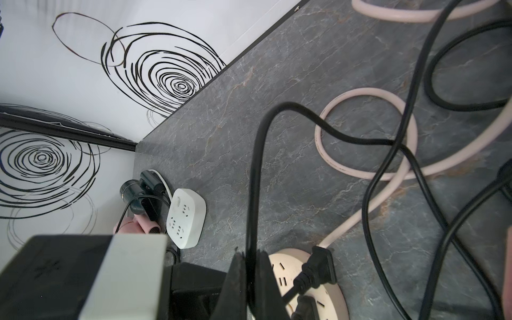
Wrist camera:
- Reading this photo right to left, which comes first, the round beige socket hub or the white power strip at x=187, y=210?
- The round beige socket hub.
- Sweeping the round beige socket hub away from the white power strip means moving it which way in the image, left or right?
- Right.
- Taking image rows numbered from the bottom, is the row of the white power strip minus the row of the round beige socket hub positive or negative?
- Positive.
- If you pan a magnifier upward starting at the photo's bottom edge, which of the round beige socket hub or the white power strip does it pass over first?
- The round beige socket hub.
